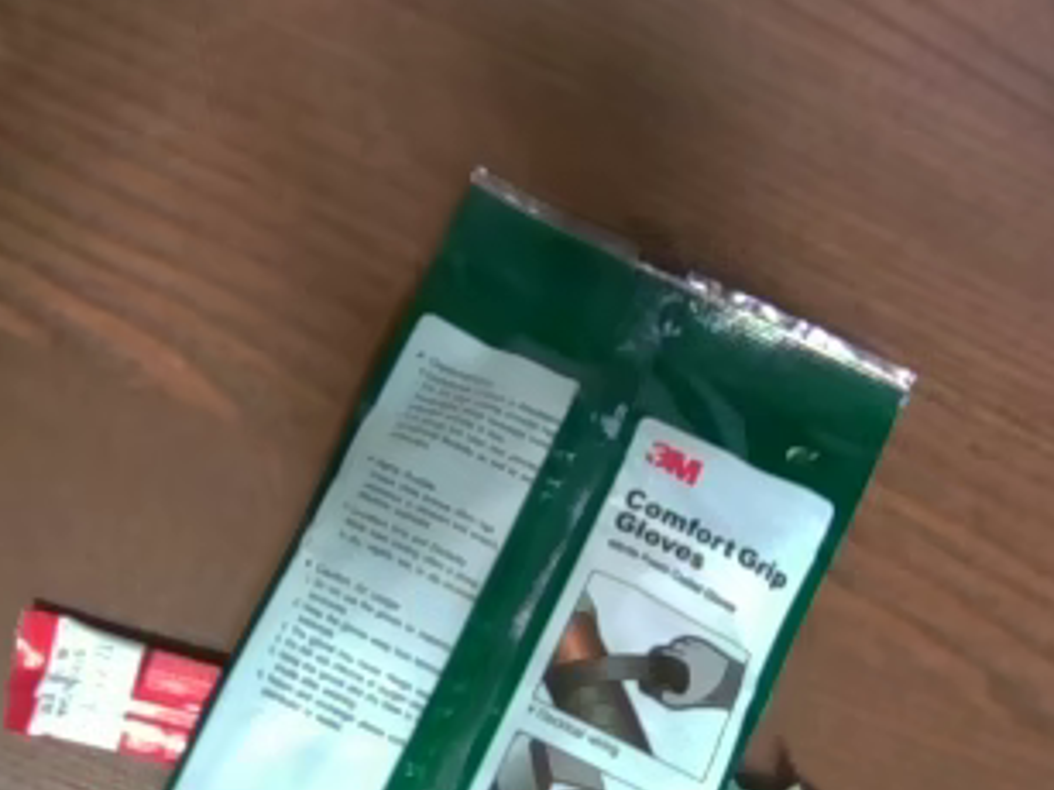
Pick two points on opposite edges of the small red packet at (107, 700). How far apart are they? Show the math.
True size ~ 3.2 cm
Endpoints: (96, 745), (124, 632)
Size in pixels = sqrt((124 - 96)**2 + (745 - 632)**2) = 116 px
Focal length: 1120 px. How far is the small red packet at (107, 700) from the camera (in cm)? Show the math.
Distance = focal length * true size / size in pixels = 1120 * 3.2 / 116 = 30.9 cm
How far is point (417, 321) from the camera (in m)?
0.32
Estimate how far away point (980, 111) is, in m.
0.37
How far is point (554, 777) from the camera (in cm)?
29.2
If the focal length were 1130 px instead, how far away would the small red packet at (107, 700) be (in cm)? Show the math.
Distance = focal length * true size / size in pixels = 1130 * 3.2 / 116 = 31.2 cm
